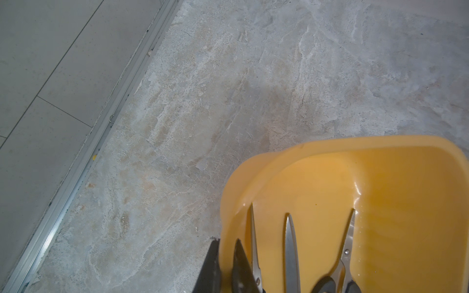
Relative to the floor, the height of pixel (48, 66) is 0.051 meters.
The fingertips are 0.115 meters off the floor.
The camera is 0.221 meters above the floor.
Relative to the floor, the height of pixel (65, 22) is 0.063 meters.
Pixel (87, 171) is 0.000 meters above the floor.
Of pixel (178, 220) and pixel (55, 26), pixel (55, 26) is higher.
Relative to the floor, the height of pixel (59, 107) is 0.018 meters.
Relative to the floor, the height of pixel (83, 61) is 0.025 meters.
